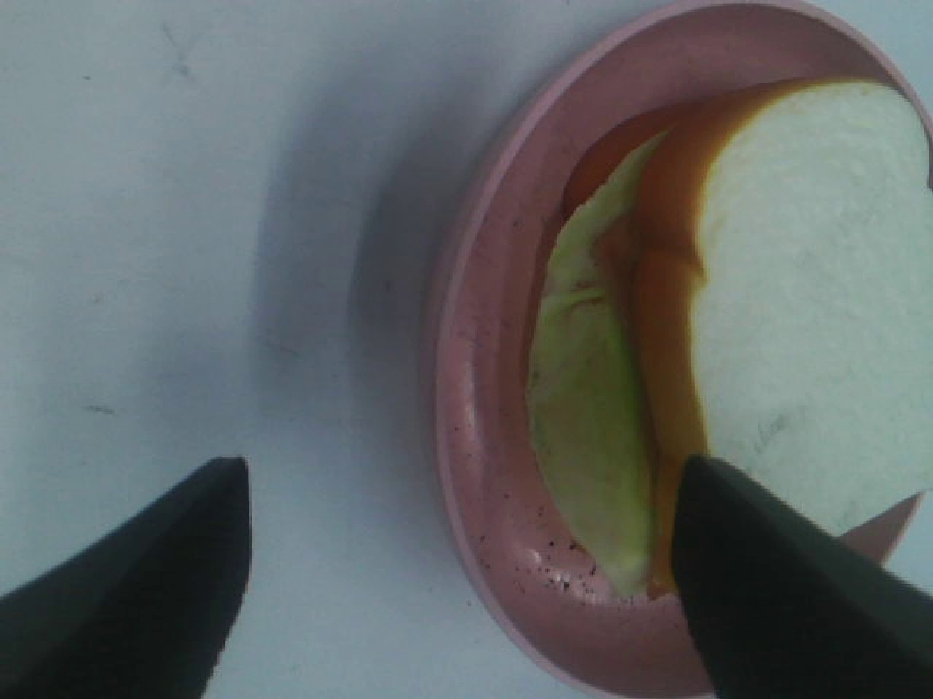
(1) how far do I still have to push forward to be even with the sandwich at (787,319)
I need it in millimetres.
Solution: 78
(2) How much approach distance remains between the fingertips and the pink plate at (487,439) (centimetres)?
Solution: 8.0
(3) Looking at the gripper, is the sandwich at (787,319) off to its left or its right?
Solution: right
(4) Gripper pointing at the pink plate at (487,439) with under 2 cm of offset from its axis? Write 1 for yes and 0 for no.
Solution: 0
